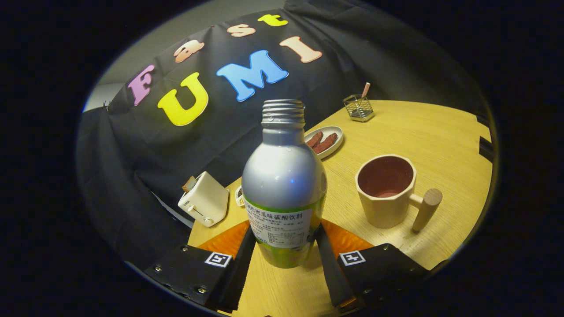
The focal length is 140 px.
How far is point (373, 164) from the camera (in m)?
0.168
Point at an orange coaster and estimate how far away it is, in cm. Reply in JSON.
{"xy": [348, 240], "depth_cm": 9.2}
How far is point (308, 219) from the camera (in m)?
0.094
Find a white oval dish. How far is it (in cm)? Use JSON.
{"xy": [325, 141], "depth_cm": 45.4}
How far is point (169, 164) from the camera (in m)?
0.622
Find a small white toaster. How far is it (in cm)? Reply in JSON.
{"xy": [204, 199], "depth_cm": 39.9}
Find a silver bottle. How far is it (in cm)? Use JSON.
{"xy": [284, 176], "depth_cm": 8.2}
